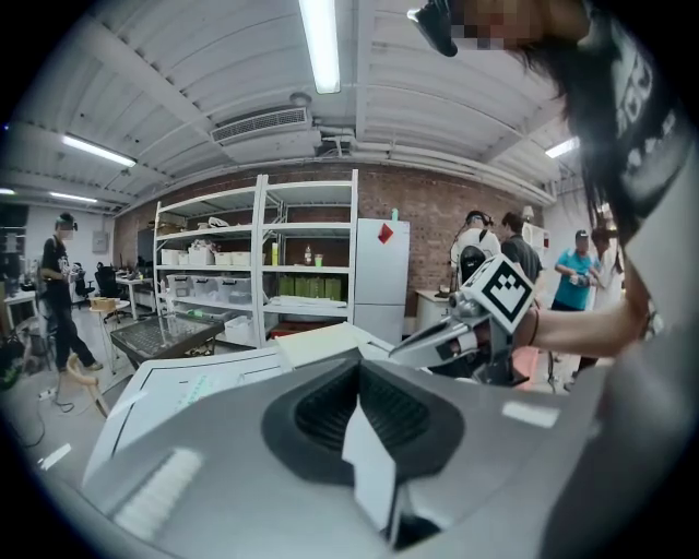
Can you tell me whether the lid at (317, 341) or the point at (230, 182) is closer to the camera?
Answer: The lid at (317, 341) is closest.
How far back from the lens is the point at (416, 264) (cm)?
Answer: I'd estimate 224.7 cm.
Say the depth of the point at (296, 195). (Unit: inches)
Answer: Its depth is about 70.0 in.
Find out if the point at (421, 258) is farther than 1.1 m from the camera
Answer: Yep.
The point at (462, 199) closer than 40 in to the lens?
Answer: Nope.
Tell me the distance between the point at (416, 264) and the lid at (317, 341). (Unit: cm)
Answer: About 209.9 cm apart.
